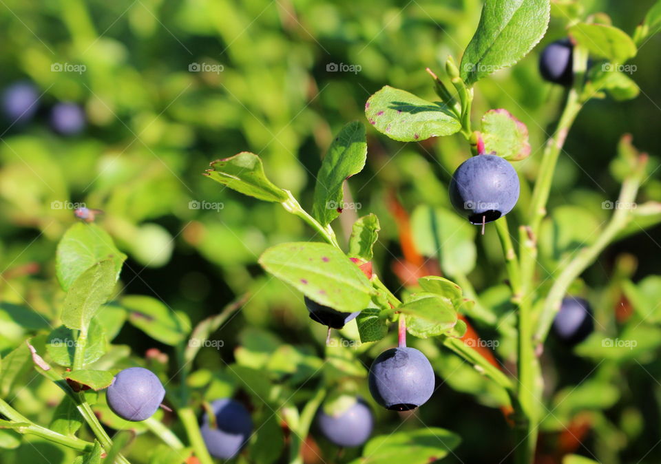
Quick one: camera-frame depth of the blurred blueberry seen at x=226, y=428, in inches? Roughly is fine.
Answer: ~5 in
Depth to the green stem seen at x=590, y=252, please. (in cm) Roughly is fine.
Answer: ~14 cm
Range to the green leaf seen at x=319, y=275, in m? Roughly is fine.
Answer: ~0.10 m
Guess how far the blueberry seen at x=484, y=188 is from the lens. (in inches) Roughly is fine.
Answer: ~4 in
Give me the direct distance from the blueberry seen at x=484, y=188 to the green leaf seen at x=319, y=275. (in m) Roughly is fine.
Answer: ~0.02 m
